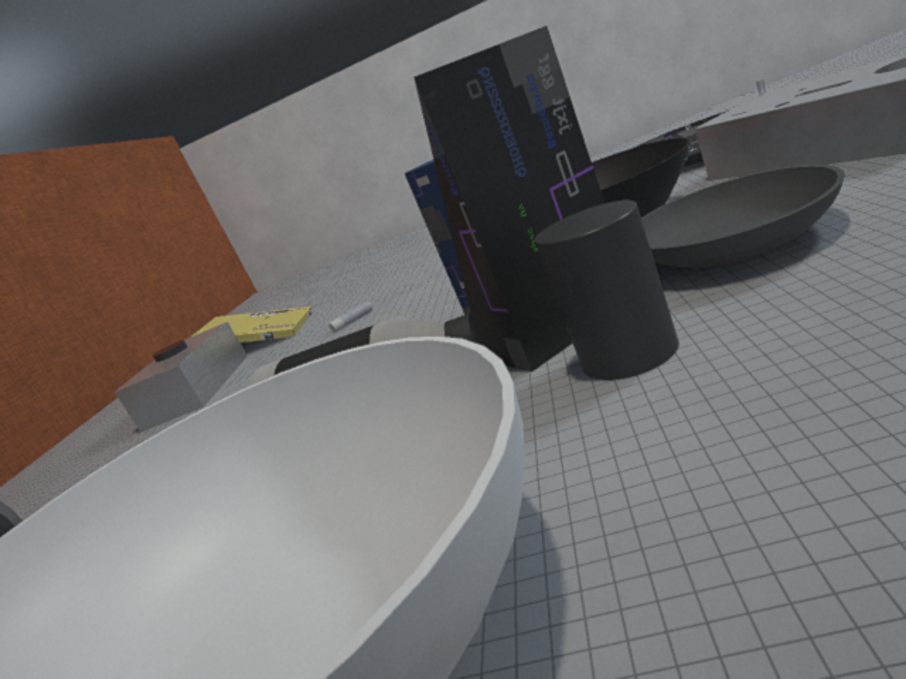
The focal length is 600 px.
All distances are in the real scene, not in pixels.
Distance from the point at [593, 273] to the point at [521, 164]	79 millimeters
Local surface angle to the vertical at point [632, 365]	0°
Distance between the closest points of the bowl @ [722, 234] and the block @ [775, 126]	80 millimeters
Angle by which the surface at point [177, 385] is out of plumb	0°
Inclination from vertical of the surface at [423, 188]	0°
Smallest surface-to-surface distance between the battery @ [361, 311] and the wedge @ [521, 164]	241 millimeters
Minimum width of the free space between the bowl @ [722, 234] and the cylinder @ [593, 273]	44 millimeters
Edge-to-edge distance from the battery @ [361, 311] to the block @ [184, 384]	105 millimeters
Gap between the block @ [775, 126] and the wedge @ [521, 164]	207 millimeters
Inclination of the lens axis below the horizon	18°
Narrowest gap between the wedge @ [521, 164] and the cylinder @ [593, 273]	20 millimeters
